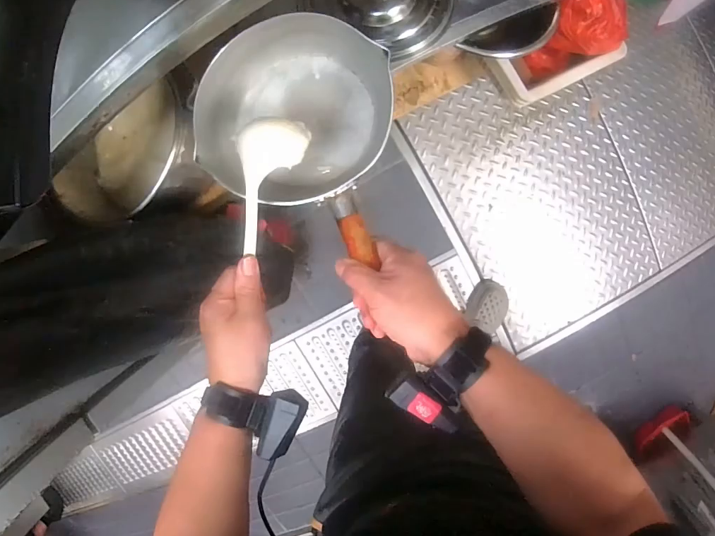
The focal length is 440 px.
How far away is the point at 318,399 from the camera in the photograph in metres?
1.379

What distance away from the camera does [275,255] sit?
1061 millimetres

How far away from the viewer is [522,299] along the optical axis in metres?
1.261

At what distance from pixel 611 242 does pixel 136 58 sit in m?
1.322

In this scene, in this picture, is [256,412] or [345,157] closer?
[256,412]

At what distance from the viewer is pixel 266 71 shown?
471 mm

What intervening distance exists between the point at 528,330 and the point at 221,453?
3.700 feet

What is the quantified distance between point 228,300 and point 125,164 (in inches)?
17.38

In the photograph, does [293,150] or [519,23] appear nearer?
[293,150]

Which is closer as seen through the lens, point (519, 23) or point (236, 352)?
point (236, 352)

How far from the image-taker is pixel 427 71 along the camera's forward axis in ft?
3.224

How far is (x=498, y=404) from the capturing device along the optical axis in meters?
0.330

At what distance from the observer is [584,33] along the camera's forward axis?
68.0cm

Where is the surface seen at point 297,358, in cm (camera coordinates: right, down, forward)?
(-19.5, 29.2, 137.7)

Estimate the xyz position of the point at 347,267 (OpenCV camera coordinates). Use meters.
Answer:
(-0.009, 0.000, 0.402)

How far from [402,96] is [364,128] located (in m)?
0.608

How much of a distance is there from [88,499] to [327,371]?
146.0cm

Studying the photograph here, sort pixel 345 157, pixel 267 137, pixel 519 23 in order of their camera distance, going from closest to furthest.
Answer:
pixel 267 137 → pixel 345 157 → pixel 519 23

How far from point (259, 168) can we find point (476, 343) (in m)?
0.233

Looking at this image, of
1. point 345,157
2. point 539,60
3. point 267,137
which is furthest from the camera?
point 539,60

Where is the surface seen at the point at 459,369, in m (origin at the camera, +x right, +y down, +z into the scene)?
(0.082, 0.081, 0.337)

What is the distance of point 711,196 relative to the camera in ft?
3.501

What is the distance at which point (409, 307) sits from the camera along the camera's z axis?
14.15 inches
